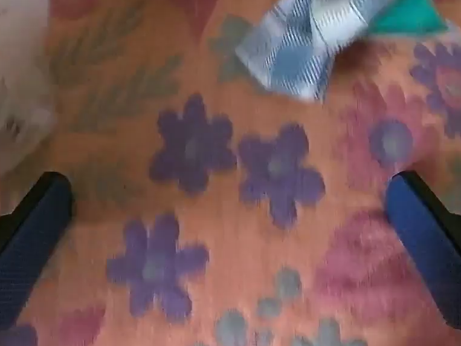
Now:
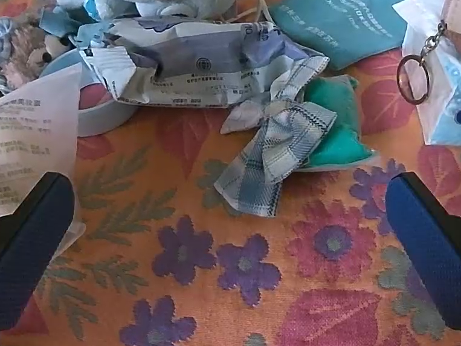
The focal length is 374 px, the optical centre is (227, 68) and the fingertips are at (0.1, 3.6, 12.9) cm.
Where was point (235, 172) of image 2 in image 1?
[266, 35]
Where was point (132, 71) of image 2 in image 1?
out of view
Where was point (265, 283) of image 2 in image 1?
[303, 196]
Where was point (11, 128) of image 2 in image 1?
out of view
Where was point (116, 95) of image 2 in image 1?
out of view
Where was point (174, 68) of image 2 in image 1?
out of view
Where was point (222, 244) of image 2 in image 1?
[245, 137]
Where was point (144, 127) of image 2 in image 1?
out of view
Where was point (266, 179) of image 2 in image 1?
[315, 45]
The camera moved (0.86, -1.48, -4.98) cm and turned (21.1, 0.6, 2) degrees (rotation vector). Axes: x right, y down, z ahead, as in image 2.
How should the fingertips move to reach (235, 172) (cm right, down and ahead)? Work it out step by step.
Match in image 1: (266, 35)
Lens distortion: small
With the camera's turn undone = (266, 35) rotated by (-21.1, -0.6, -2) degrees = (265, 174)
Disparity in x = 265 - 235 = 30 px
Pixels from centre = 265 - 227 = 38 px
Depth = (focal length * move right - pixels from centre * move ahead) / disparity = (374 * 0.86 - 38 * (-4.98)) / 30 = (321.64 - (-189.24)) / 30 = 510.88 / 30 = 17.0 cm
Right of the camera ≈ 0.4 cm
Down from the camera ≈ 4.9 cm
Offset = (right, down, depth) - fingertips = (0.4, 4.9, 17.0) - (0.1, 3.6, 12.9) = (0.3, 1.3, 4.1) cm
Would closing now pinch that exact spot? no
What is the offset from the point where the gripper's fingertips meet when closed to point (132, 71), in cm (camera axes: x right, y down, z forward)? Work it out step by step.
Match in image 1: out of view, so can't triangulate
Estimated depth ≈ 16.0 cm
Right of the camera = (x - centre x) * depth / focal length = (132 - 227) * 16.0 / 374 = -4.1 cm
Down from the camera = (y - centre y) * depth / focal length = (71 - 68) * 16.0 / 374 = 0.1 cm
Offset = (right, down, depth) - fingertips = (-4.1, 0.1, 16.0) - (0.1, 3.6, 12.9) = (-4.2, -3.5, 3.1) cm
Would closing now pinch that exact spot? no
